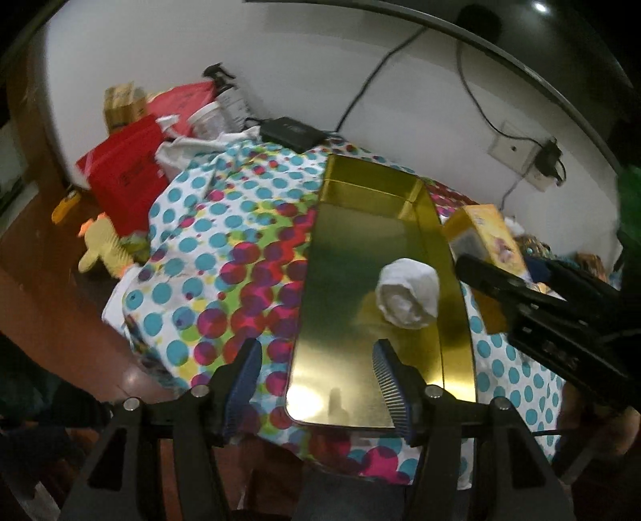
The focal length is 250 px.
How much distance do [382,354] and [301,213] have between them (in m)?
0.246

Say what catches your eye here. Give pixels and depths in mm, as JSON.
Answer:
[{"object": "long gold tin", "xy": [349, 257], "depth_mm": 277}, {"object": "spray bottle", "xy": [228, 94], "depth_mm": 377}, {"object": "red bag", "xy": [128, 172], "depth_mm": 265}]

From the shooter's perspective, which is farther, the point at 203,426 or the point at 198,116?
the point at 198,116

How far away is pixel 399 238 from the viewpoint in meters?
0.312

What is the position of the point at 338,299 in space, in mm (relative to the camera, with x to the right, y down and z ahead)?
(22, 22, 243)

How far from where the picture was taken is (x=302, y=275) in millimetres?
256

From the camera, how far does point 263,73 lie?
0.381m

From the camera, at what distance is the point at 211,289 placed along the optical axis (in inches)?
9.04

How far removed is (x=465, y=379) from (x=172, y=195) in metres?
0.423

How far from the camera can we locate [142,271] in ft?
0.740

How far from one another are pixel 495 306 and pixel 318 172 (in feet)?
1.108

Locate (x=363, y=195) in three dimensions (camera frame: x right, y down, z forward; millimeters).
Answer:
(71, -121, 351)

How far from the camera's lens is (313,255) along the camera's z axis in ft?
0.876

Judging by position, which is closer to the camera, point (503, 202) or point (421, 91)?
point (421, 91)

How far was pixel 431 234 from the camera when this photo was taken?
290 millimetres

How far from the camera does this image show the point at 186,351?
0.190 meters

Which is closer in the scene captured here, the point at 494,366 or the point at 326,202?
the point at 494,366

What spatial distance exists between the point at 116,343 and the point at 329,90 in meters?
1.045
